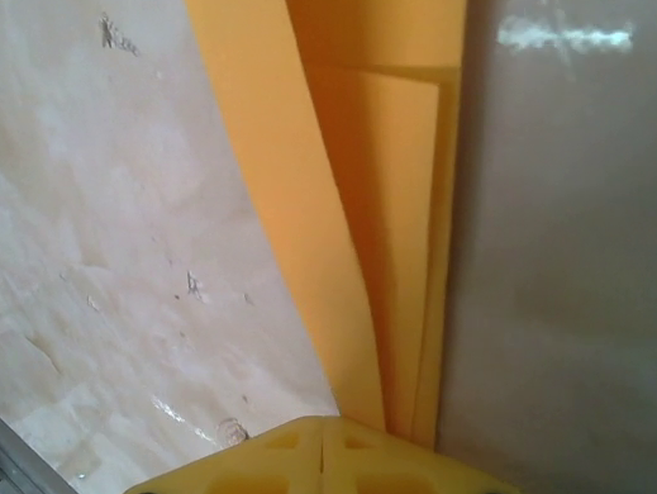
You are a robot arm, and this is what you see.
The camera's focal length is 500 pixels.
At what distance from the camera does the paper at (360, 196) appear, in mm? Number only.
72
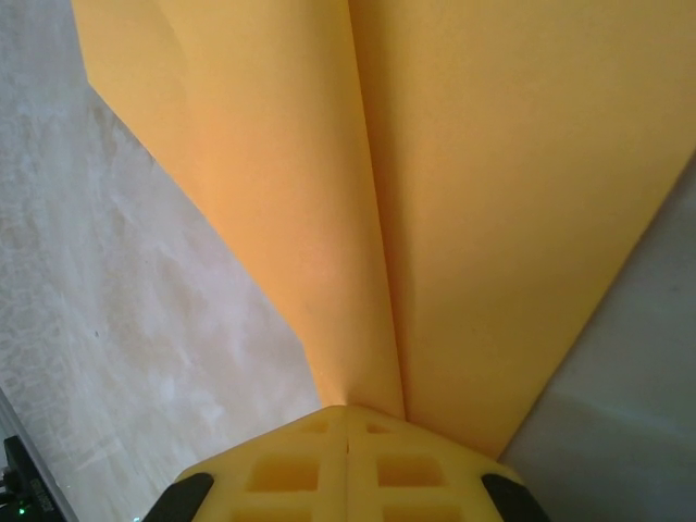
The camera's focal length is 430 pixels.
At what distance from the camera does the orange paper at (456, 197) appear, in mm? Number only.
66
